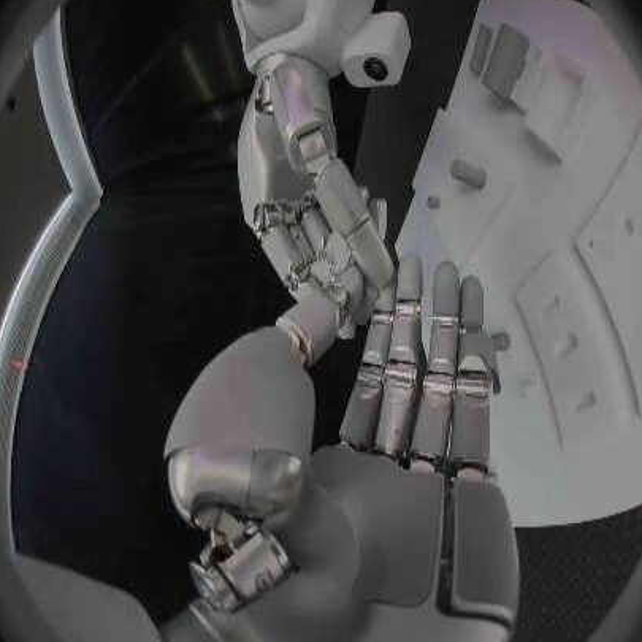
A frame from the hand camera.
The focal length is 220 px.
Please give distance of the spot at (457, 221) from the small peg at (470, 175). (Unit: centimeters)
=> Roughly 5.7 centimeters in a straight line.
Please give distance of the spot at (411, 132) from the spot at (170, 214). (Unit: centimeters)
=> Roughly 122.4 centimeters in a straight line.
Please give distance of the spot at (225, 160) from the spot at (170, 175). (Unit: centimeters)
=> Roughly 38.8 centimeters in a straight line.
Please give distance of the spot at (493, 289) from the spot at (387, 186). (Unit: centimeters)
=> Roughly 32.3 centimeters in a straight line.
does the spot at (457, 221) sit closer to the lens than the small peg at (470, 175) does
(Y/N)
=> N.
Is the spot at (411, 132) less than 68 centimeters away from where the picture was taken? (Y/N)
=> Y.
